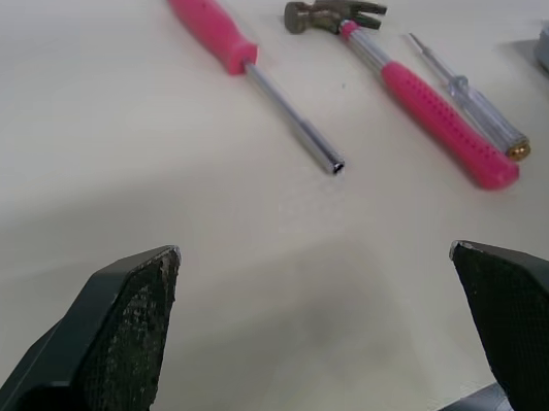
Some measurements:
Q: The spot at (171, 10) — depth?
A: 25.2 cm, roughly.
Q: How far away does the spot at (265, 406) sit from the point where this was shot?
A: Around 12.4 cm.
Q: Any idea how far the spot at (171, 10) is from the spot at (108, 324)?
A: The distance is about 23.5 cm.
